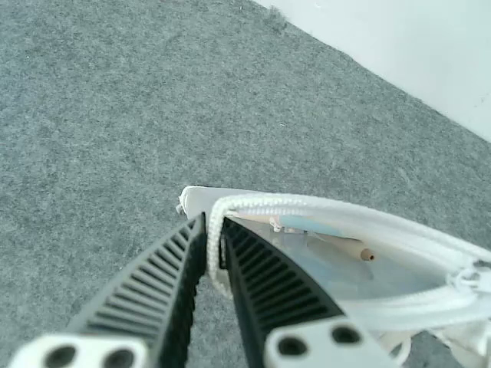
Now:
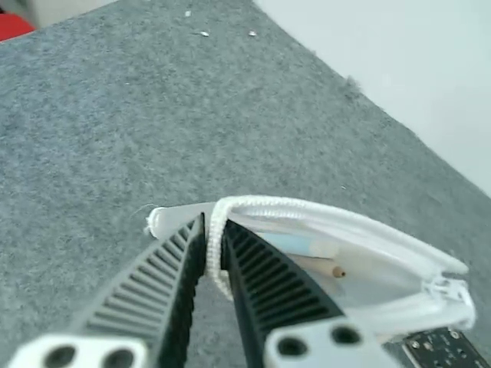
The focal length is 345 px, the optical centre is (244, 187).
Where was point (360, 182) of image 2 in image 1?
[299, 115]
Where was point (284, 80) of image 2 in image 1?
[203, 23]
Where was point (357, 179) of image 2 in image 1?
[296, 113]
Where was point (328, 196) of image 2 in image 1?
[269, 136]
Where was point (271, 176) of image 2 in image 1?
[206, 127]
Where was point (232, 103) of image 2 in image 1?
[150, 57]
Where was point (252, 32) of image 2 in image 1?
out of view
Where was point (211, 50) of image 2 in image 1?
[117, 4]
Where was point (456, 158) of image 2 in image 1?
[394, 71]
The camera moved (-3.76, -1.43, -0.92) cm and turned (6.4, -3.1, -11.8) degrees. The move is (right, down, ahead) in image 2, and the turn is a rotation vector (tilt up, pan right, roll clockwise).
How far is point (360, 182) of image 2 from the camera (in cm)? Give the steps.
In image 1: (299, 115)
Lens distortion: small
With the camera's turn undone = (299, 115) rotated by (-6.4, 3.1, 11.8) degrees = (327, 168)
Parallax in x = 327 - 360 = -33 px
Pixels from centre = 327 - 244 = 83 px
Depth = (focal length * move right - pixels from centre * move ahead) / parallax = (345 * (-3.76) - 83 * (-0.92)) / (-33) = (-1297.2 - (-76.36)) / (-33) = -1220.84 / (-33) = 37.0 cm
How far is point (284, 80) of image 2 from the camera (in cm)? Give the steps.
In image 1: (203, 23)
Lens distortion: small
With the camera's turn undone = (203, 23) rotated by (-6.4, 3.1, 11.8) degrees = (252, 65)
Parallax in x = 252 - 284 = -32 px
Pixels from centre = 252 - 244 = 8 px
Depth = (focal length * move right - pixels from centre * move ahead) / parallax = (345 * (-3.76) - 8 * (-0.92)) / (-32) = (-1297.2 - (-7.36)) / (-32) = -1289.84 / (-32) = 40.3 cm
